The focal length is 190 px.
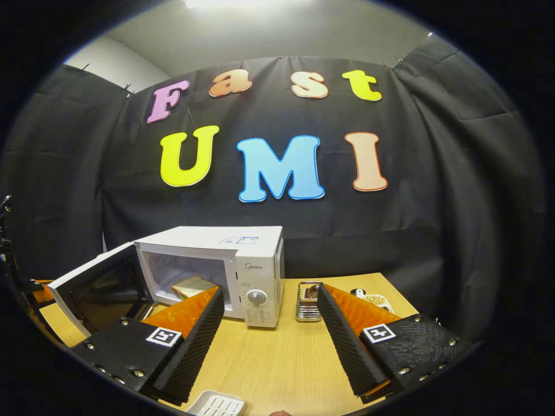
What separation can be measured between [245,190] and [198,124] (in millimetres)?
463

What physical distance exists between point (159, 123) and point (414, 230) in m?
1.397

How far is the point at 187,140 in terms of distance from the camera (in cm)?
75.8

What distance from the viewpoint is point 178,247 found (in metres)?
0.372

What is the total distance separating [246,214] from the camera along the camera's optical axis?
0.745 meters

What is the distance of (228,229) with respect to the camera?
2.006ft

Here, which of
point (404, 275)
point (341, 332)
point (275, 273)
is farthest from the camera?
point (404, 275)

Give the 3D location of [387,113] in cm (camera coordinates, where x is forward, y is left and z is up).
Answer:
(69.6, -55.6, 53.6)

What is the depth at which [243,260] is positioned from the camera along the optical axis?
346mm

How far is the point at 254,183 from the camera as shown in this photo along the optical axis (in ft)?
2.448

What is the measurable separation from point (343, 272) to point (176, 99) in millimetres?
1315

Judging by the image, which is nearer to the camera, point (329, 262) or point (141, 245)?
point (141, 245)

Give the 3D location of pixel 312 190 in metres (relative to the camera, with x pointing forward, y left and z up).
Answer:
(0.732, -0.140, 0.078)

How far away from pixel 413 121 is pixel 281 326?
110.3 cm

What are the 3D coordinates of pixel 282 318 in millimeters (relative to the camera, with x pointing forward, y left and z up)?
(410, -17, -330)

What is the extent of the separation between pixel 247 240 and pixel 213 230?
0.190 meters

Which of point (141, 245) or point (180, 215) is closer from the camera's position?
point (141, 245)

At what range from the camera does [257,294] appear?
34.5 cm

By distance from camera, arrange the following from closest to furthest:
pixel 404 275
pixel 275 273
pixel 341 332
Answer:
pixel 341 332
pixel 275 273
pixel 404 275

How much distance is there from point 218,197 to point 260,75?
791 millimetres

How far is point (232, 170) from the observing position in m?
0.752

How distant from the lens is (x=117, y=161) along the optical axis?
0.745 m

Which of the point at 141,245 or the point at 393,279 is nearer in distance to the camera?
the point at 141,245
